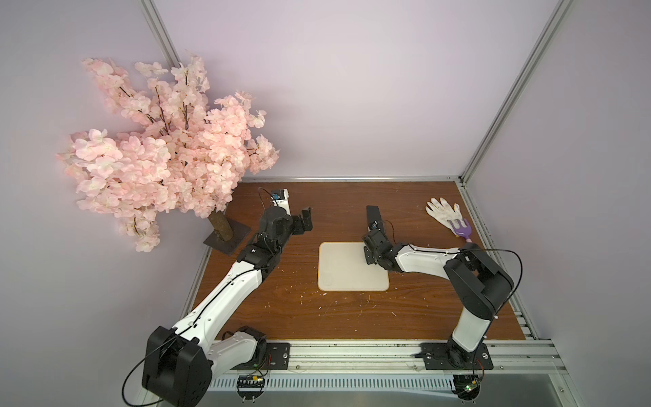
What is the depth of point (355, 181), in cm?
124.1
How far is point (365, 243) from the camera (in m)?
0.782
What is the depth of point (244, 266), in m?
0.543
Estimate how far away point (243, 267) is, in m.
0.542
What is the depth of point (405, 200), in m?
1.146
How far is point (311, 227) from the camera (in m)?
0.737
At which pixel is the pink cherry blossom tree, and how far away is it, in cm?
(210, 144), 65.2 cm
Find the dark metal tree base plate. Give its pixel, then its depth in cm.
(214, 241), 102.4 cm
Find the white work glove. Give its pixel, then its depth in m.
(439, 211), 1.103 m
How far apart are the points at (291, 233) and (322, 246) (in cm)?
32.2
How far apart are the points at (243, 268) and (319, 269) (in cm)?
43.2
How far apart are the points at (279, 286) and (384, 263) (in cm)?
41.8
